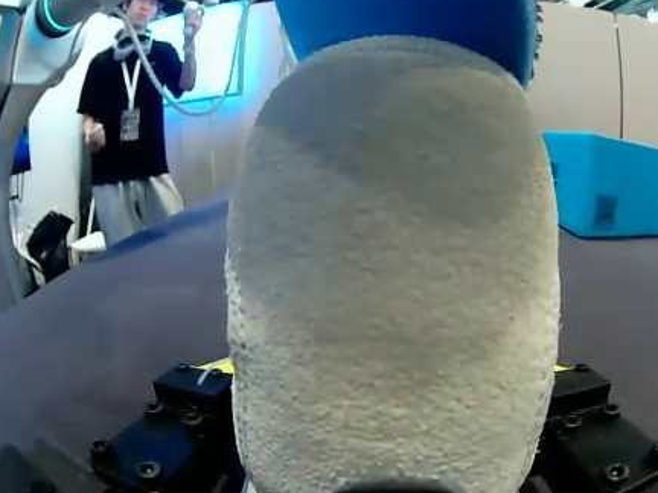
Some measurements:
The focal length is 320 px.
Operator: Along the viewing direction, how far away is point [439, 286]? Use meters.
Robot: Around 0.049 meters.
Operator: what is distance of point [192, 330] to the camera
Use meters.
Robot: Around 0.199 meters.
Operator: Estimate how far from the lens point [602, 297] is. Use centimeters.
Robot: Around 19.0 centimeters.
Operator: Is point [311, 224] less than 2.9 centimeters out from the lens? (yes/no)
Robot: No.
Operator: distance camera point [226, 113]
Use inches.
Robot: Around 73.7 inches.
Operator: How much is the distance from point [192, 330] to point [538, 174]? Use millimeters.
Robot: Around 211 millimeters.
